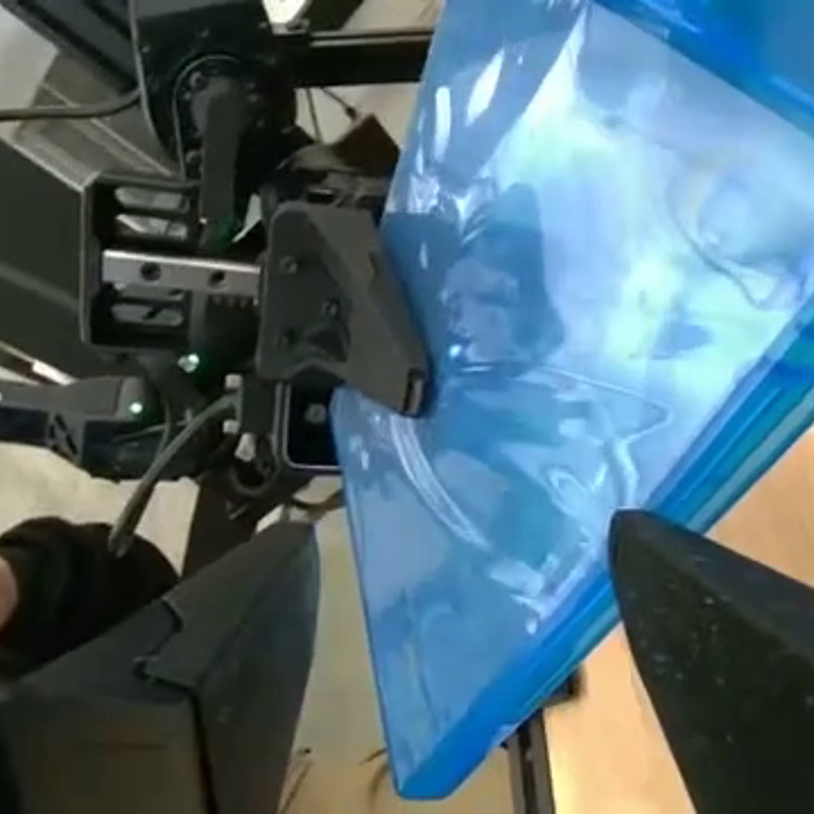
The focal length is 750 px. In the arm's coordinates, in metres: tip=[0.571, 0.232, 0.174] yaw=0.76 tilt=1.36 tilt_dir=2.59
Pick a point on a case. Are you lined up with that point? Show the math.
Case: at (708, 177)
Where the gripper would land if it went straight down: (584, 601)
Error right in the image ≈ 0.053 m
Error up in the image ≈ 0.031 m
Image right, in the arm's axes = (cos(yaw), sin(yaw)) = (cos(0.76), sin(0.76)) = (0.725, 0.689)
Image up, in the arm's axes = (-sin(yaw), cos(yaw)) = (-0.689, 0.725)
Move = error right · image right + error up · image up = 0.053 · (0.725, 0.689) + 0.031 · (-0.689, 0.725) = (0.017, 0.059) m
Target = tip + move = (0.571, 0.232) + (0.017, 0.059) = (0.588, 0.291) m
Distance to move = √(0.017² + 0.059²) = 0.061 m
Lined up (within 0.02 m)? 0.061 ≥ 0.02, so no
